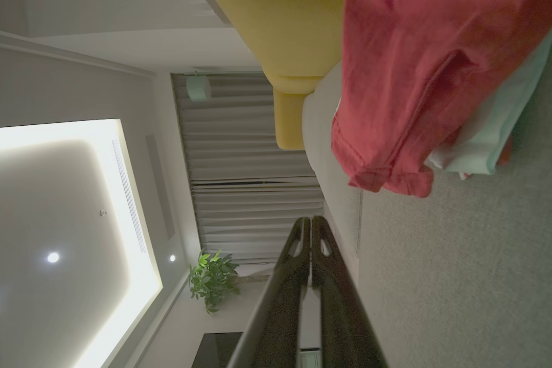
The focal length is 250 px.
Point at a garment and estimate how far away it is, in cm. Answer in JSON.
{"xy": [434, 51], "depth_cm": 11.1}
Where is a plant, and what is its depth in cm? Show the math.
Location: (213, 274)
Edges: (192, 284), (234, 280)
Size in pixels = √((234 - 192)² + (284 - 280)²) = 42 px
Real size ≈ 54.3 cm
Distance = focal length · real size / size in pixels = 250 · 54.3 / 42 = 323.2 cm
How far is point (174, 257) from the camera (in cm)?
379.4
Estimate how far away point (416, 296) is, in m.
0.220
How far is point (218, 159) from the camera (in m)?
3.674
